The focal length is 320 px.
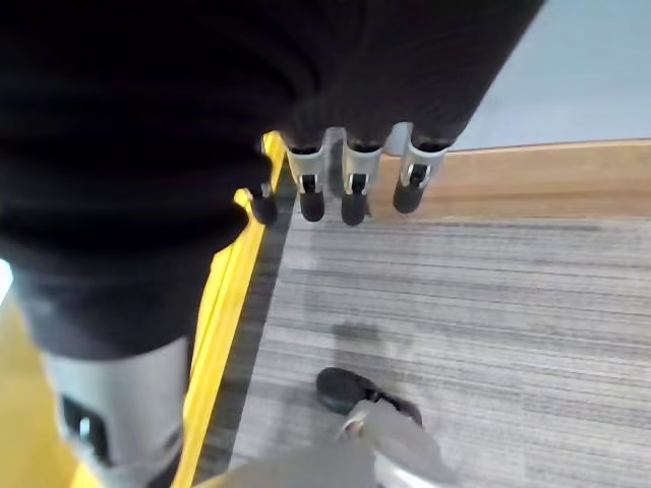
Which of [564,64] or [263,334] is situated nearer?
[564,64]

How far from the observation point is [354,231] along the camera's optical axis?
2.179ft

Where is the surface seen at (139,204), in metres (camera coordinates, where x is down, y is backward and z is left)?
(-0.009, -0.051, 0.027)

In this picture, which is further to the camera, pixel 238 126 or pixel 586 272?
pixel 586 272

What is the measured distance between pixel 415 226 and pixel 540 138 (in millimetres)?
242

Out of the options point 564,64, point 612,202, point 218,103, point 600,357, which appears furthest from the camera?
point 612,202

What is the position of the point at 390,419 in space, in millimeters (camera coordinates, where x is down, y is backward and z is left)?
(170, -342, -85)

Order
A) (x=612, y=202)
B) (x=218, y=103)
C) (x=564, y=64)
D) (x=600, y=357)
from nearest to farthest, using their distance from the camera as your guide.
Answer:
(x=218, y=103), (x=564, y=64), (x=600, y=357), (x=612, y=202)

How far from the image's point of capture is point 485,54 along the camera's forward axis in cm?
6.9

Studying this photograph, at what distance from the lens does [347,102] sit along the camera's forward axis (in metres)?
0.079

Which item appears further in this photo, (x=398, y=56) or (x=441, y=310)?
(x=441, y=310)

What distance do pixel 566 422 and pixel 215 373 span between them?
1.689 feet

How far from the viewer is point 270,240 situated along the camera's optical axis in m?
0.707

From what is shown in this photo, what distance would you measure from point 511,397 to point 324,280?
358 millimetres

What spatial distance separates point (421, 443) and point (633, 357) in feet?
1.325

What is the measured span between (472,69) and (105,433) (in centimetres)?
11.0

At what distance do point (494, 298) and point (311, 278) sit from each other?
1.082ft

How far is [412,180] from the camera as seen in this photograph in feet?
0.513

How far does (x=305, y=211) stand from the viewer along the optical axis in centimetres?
17.6

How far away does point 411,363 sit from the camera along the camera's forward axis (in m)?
0.550

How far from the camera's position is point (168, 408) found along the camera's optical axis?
0.071 meters

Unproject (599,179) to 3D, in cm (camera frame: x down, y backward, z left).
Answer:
(-12.4, -49.5, -44.7)

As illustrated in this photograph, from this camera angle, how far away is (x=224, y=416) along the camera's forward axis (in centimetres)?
59.4
